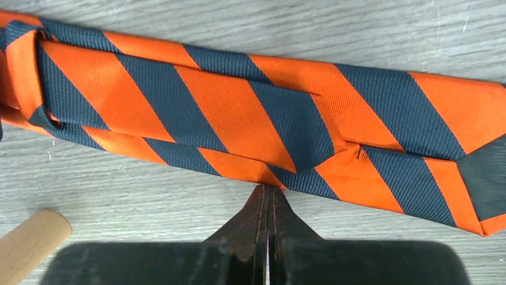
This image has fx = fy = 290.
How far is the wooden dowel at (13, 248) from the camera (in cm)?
15.5
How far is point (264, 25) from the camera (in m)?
0.12
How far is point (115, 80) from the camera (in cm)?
12.6
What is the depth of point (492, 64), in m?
0.11
